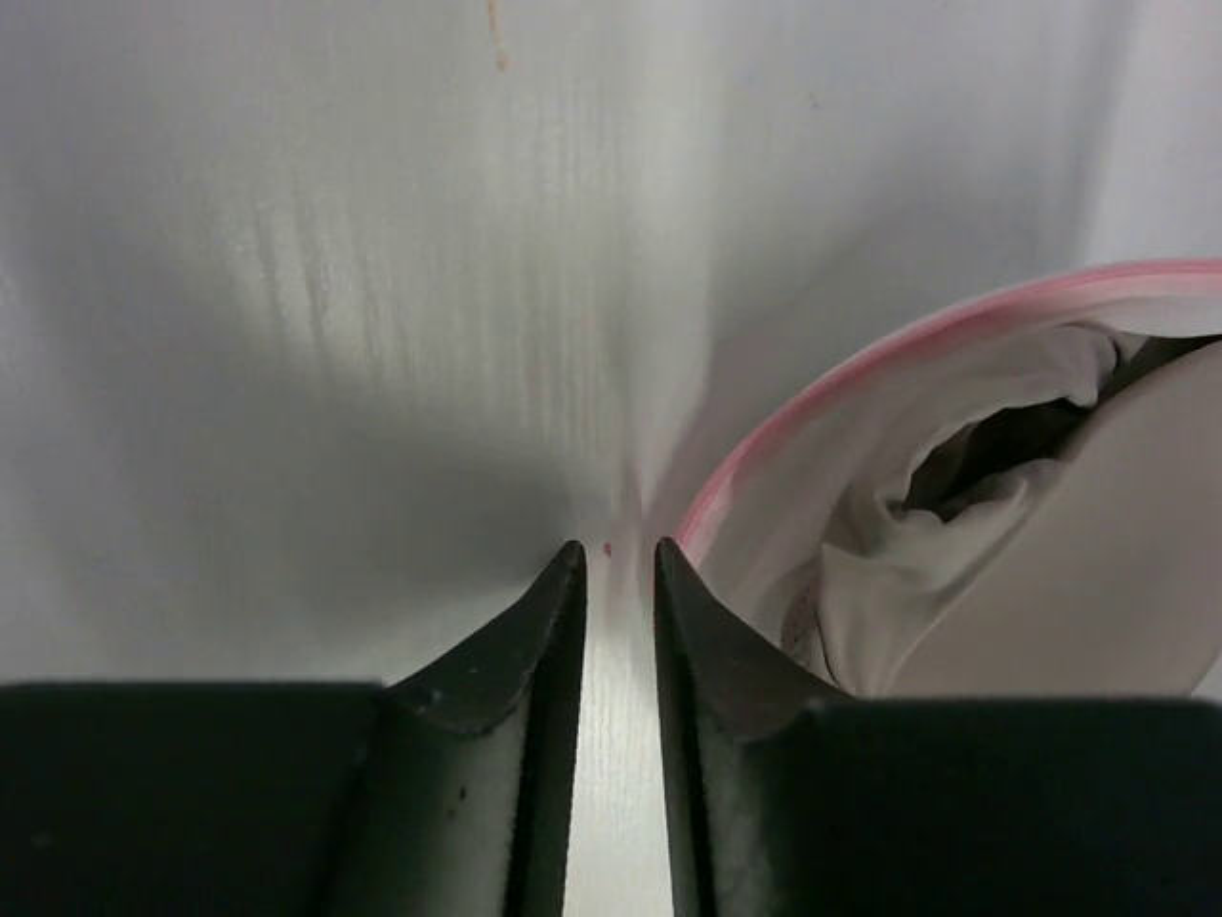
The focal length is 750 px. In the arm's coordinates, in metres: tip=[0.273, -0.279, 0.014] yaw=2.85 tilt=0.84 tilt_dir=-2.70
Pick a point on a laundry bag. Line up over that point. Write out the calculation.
Laundry bag: at (982, 507)
Where the gripper would land: (586, 540)
Gap right in the image: about 0.059 m
Gap up in the image: about 0.009 m
Image right, in the arm's axes = (cos(yaw), sin(yaw)) = (cos(2.85), sin(2.85)) = (-0.958, 0.287)
Image up, in the arm's axes = (-sin(yaw), cos(yaw)) = (-0.287, -0.958)
Move = gap right * image right + gap up * image up = 0.059 * (-0.958, 0.287) + 0.009 * (-0.287, -0.958) = (-0.059, 0.008) m
New position = tip + move = (0.273, -0.279) + (-0.059, 0.008) = (0.214, -0.271) m
Length of the move = sqrt((-0.059)^2 + 0.008^2) = 0.060 m
Lined up before moving (within 0.02 m)? 0.060 >= 0.02, so no
